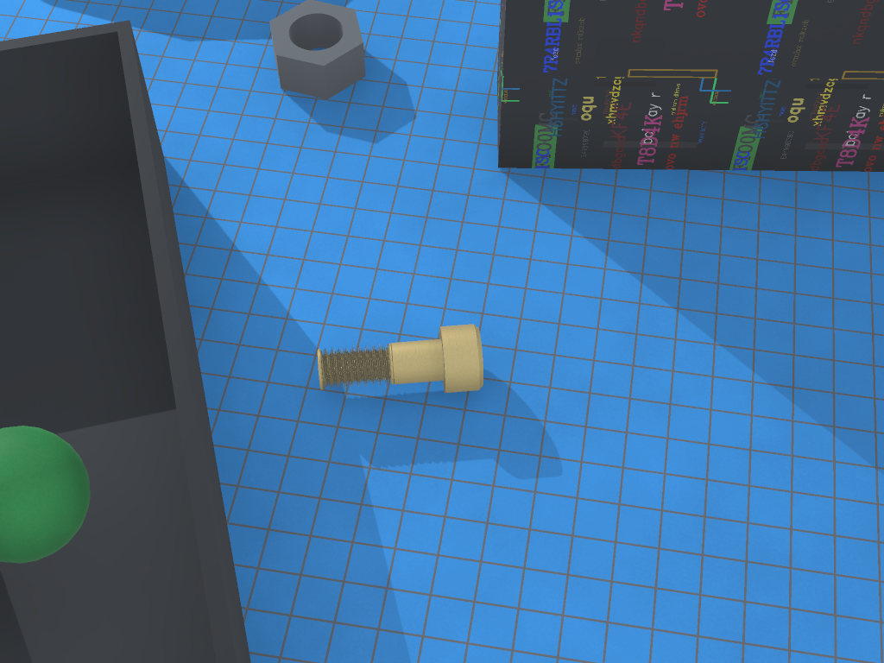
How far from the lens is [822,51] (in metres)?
0.509

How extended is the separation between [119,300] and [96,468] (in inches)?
2.97

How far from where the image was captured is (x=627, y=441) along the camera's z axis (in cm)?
48.6

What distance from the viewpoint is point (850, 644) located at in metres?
0.441

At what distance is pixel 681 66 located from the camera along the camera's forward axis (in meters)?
0.516

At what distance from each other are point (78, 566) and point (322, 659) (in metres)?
0.091

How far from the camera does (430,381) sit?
49.0cm

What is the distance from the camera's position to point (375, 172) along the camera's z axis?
56.4 centimetres

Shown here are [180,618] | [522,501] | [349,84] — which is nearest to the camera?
[180,618]

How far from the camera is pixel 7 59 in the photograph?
0.504 meters

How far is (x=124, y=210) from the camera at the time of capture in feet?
1.798

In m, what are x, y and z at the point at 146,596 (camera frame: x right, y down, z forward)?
(-0.100, 0.089, 0.448)

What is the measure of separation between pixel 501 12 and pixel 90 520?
0.261m

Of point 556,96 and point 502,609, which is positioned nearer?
point 502,609

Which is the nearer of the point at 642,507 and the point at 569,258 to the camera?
the point at 642,507

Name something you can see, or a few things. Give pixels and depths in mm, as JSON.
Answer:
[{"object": "nut", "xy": [318, 34], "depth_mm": 602}]

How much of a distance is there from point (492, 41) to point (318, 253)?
0.145 metres

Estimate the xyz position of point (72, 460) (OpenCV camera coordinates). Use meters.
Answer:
(-0.115, 0.040, 0.412)
